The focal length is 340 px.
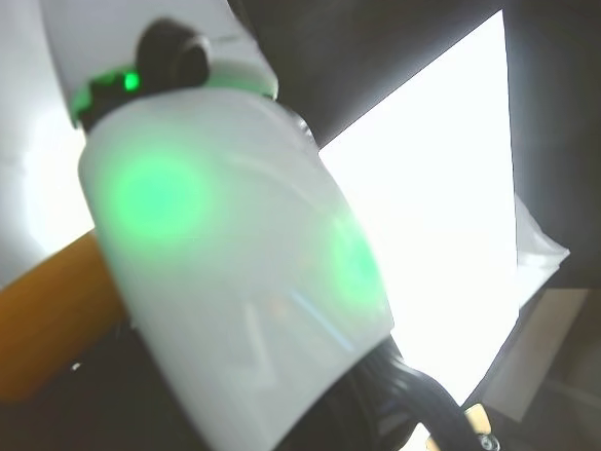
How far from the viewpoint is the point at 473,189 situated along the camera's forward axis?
18.36 inches

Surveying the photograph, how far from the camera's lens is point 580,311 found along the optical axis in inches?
78.87

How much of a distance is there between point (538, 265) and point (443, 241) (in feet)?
1.10

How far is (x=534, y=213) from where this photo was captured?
24.28 inches

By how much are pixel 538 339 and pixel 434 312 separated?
6.703 feet

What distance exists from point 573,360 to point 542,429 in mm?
455

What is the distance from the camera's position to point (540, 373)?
1864 millimetres

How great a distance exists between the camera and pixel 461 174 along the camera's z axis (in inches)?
17.28

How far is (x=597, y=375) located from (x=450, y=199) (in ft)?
7.18

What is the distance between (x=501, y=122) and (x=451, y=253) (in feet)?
0.62

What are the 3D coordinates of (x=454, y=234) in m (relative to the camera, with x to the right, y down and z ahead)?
(0.214, 0.013, 0.470)

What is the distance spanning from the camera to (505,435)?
68.90 inches

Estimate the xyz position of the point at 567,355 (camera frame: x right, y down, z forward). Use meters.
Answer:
(1.588, 0.767, 1.873)

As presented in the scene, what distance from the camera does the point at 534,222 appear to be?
62.2 cm

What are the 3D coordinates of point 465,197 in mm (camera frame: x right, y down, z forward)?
(223, -37, 461)

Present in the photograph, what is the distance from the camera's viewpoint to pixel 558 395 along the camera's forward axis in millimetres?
1773

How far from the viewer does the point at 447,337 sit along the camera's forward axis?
0.53 meters

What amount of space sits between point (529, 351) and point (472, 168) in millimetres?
2090
